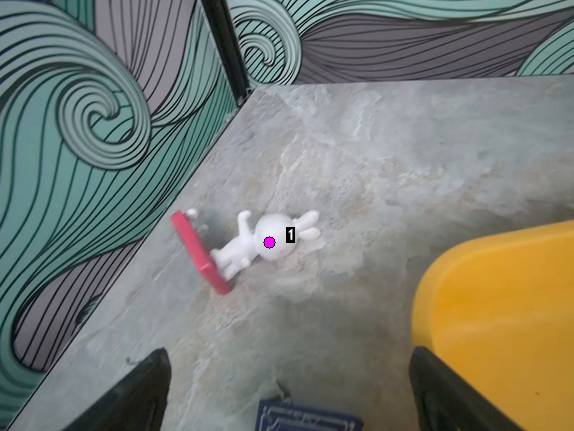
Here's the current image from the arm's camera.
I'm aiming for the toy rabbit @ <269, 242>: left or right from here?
Left
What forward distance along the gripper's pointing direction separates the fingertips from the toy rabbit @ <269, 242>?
~10.8 cm
